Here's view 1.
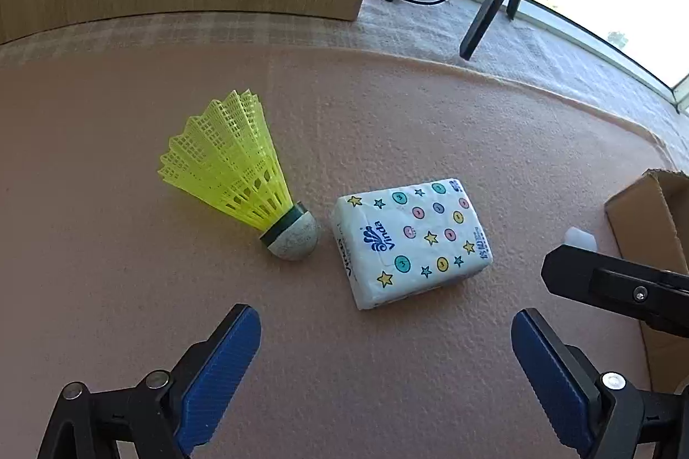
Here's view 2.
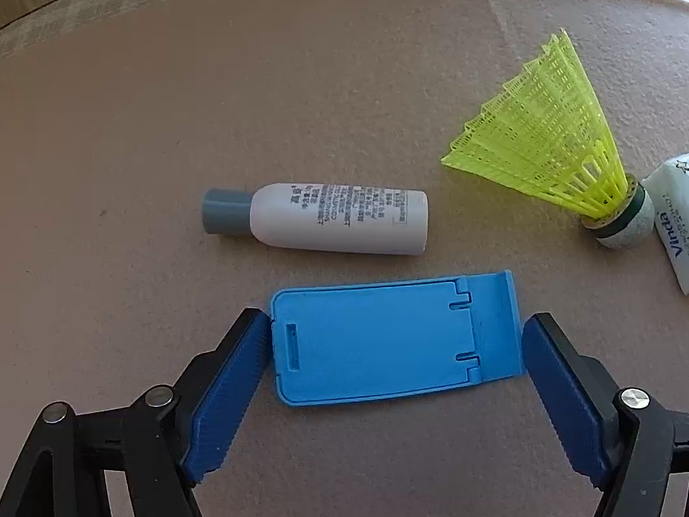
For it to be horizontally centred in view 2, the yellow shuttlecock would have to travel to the left.
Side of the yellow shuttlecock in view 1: left.
